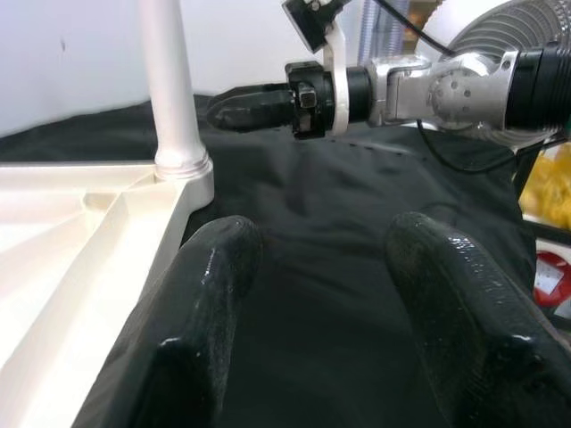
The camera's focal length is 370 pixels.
Does the spot at 337,156 fall at a range of less than 0.85m from the camera? (yes/no) Yes
Quick one: depth of the spot at 440,347? Answer in metres. About 0.071m from the camera.
Please report the distance between the lens and the spot at 153,21. Answer in metres. The depth is 0.306m.
Say the depth of the spot at 78,318. Answer in metres. Looks like 0.235m.
Report the depth value at the spot at 294,276. Answer in metres. Maybe 0.297m.
